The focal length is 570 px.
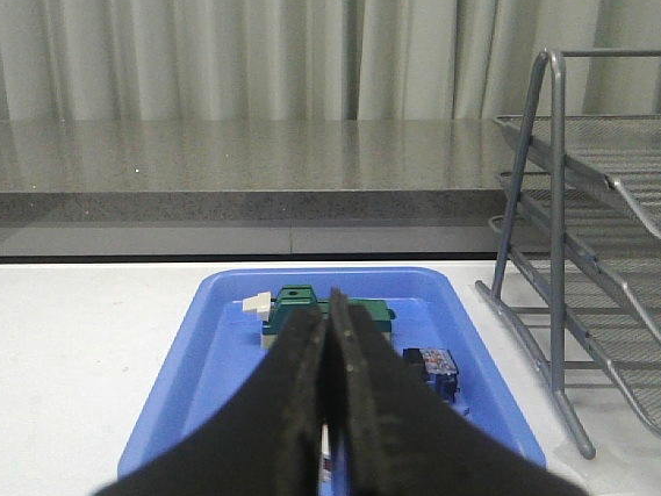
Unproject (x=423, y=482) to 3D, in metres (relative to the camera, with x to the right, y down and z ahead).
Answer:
(0.010, 0.025, 0.063)

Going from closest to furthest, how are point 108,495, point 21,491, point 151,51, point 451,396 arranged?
point 108,495
point 21,491
point 451,396
point 151,51

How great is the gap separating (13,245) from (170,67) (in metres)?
0.630

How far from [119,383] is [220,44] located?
880mm

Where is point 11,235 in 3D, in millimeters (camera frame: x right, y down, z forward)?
(-404, -17, 724)

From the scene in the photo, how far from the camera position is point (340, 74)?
1217mm

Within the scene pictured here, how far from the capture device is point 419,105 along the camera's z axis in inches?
48.84

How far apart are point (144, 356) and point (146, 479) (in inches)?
19.47

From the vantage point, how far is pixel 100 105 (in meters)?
1.233

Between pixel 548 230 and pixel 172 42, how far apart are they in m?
1.006

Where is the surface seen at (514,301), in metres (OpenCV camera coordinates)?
(0.196, 0.057, 0.616)

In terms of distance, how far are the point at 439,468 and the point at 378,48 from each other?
1.234 m

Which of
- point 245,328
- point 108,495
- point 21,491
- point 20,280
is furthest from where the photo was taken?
point 20,280

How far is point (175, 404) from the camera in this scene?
43.2 centimetres

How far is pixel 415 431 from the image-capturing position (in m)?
0.074

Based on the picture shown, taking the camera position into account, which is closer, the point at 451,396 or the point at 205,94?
the point at 451,396

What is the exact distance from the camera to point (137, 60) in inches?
46.70

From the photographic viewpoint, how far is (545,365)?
18.67 inches

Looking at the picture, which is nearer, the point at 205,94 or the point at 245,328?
the point at 245,328

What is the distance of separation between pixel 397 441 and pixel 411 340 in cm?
48.5

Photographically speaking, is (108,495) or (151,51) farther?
(151,51)

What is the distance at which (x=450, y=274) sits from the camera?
0.694 metres

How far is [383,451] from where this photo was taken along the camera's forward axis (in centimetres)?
6.9
